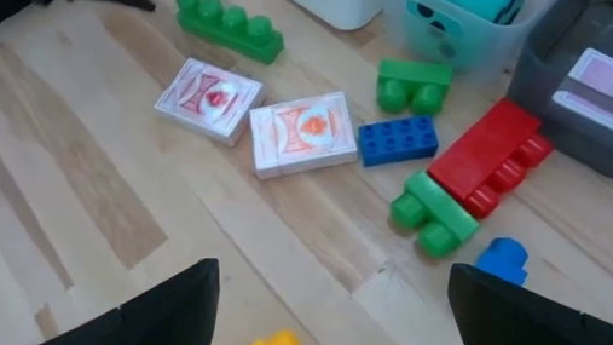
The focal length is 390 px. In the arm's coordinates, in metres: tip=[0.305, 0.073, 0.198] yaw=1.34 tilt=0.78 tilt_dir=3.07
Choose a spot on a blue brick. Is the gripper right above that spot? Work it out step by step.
Blue brick: at (397, 141)
Spot straight below the gripper: (357, 342)
Offset right in the image ≈ 0.045 m
Offset up in the image ≈ 0.164 m
Image right, in the arm's axes = (cos(yaw), sin(yaw)) = (cos(1.34), sin(1.34)) = (0.229, 0.973)
Image up, in the arm's axes = (-sin(yaw), cos(yaw)) = (-0.973, 0.229)
Move = offset right * image right + offset up * image up = 0.045 * (0.229, 0.973) + 0.164 * (-0.973, 0.229) = (-0.149, 0.081) m
Goal = tip + move = (0.305, 0.073) + (-0.149, 0.081) = (0.156, 0.154) m
Distance to move = sqrt((-0.149)^2 + 0.081^2) = 0.170 m
Lined up (within 0.02 m)? 0.170 >= 0.02, so no
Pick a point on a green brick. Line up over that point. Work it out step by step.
Green brick: at (426, 210)
Spot straight below the gripper: (357, 342)
Offset right in the image ≈ 0.060 m
Offset up in the image ≈ 0.096 m
Image right, in the arm's axes = (cos(yaw), sin(yaw)) = (cos(1.34), sin(1.34)) = (0.229, 0.973)
Image up, in the arm's axes = (-sin(yaw), cos(yaw)) = (-0.973, 0.229)
Move = offset right * image right + offset up * image up = 0.060 * (0.229, 0.973) + 0.096 * (-0.973, 0.229) = (-0.080, 0.080) m
Goal = tip + move = (0.305, 0.073) + (-0.080, 0.080) = (0.225, 0.153) m
Distance to move = sqrt((-0.080)^2 + 0.080^2) = 0.113 m
Lined up before the move (within 0.02 m)? 0.113 >= 0.02, so no
